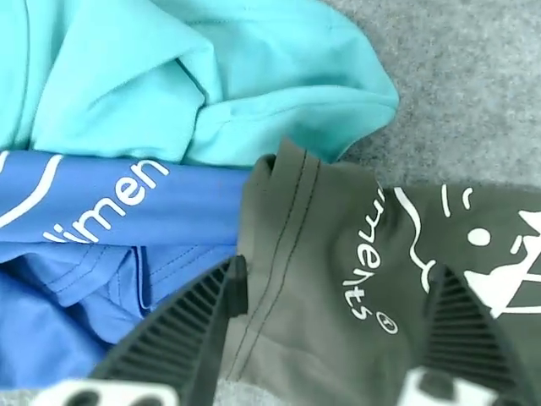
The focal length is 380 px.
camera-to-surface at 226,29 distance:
20.8 cm
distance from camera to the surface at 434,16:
21.2 cm
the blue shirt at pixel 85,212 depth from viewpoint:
17.4 cm
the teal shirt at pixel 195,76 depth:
18.1 cm
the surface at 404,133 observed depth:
21.5 cm
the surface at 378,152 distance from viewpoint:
21.6 cm
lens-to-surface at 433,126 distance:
21.4 cm
